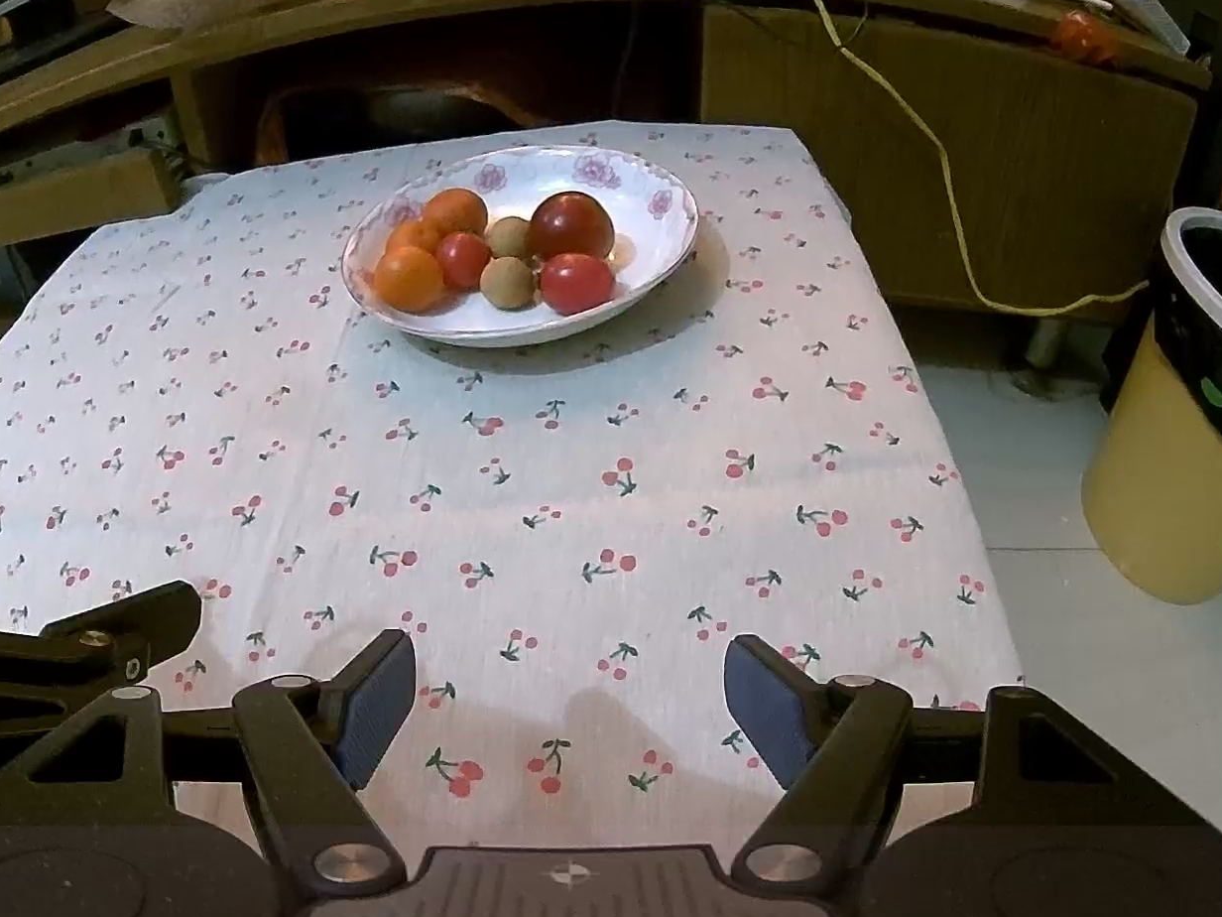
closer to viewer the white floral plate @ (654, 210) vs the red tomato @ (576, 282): The red tomato
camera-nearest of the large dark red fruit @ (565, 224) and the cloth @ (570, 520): The cloth
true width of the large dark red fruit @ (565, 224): 3.9 cm
